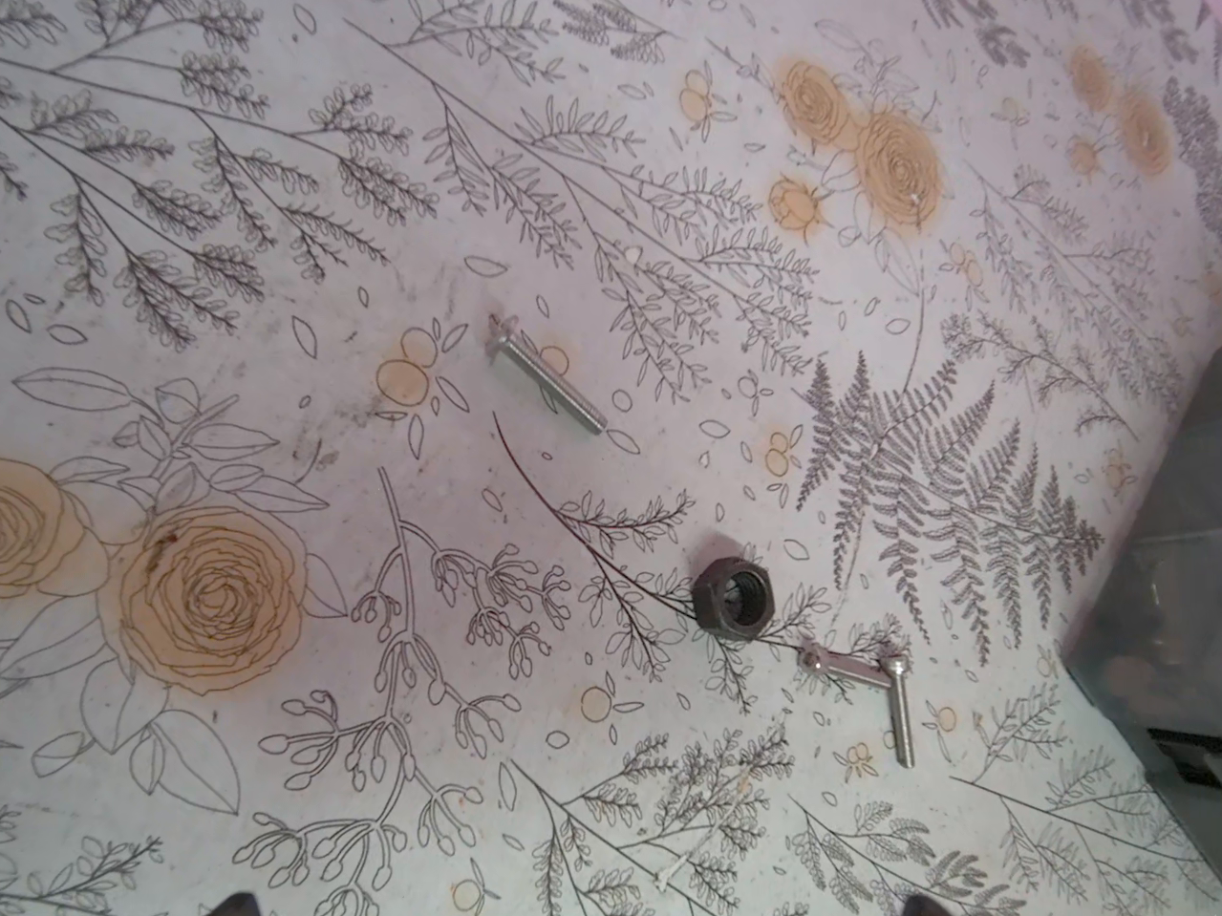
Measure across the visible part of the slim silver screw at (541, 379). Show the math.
Physical size ≈ 3.7 cm
Edge pixels: (490, 322), (586, 429)
Size in pixels = √((586 − 490)² + (429 − 322)²) = 144 px
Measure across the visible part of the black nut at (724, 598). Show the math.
Physical size ≈ 2.4 cm
Edge pixels: (693, 598), (773, 598)
Size in pixels = 773 − 693 = 80 px
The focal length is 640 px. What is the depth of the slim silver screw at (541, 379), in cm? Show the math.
Distance = focal length × physical size ÷ size in pixels = 640 × 3.7 ÷ 144 = 16.4 cm
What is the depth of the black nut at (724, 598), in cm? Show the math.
Distance = focal length × physical size ÷ size in pixels = 640 × 2.4 ÷ 80 = 19.2 cm
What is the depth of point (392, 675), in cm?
15.6
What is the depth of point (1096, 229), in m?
0.280
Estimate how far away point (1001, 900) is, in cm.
22.5
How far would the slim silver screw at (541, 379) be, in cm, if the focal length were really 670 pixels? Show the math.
Distance = focal length × physical size ÷ size in pixels = 670 × 3.7 ÷ 144 = 17.2 cm
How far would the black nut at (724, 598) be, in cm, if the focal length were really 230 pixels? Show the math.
Distance = focal length × physical size ÷ size in pixels = 230 × 2.4 ÷ 80 = 6.9 cm
